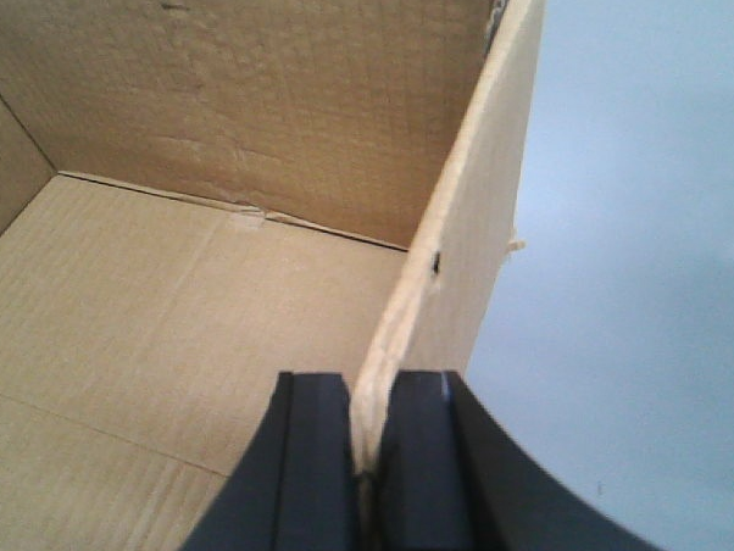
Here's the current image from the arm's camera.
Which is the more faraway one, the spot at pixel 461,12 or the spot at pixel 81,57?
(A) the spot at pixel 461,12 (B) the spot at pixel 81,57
(B) the spot at pixel 81,57

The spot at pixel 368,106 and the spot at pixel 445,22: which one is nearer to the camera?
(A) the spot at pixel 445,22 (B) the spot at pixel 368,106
(A) the spot at pixel 445,22

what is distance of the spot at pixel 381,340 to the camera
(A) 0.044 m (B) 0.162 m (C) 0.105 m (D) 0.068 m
(C) 0.105 m

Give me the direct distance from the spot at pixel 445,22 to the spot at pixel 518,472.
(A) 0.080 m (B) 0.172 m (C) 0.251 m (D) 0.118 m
(B) 0.172 m

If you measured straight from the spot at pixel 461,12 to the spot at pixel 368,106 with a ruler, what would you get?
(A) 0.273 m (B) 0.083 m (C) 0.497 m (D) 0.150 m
(B) 0.083 m

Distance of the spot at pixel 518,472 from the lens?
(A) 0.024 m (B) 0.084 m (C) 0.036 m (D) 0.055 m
(B) 0.084 m

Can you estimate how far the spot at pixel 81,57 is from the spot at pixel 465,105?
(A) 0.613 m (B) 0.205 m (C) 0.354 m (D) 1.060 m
(B) 0.205 m

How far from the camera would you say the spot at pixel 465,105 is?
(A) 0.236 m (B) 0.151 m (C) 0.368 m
(A) 0.236 m

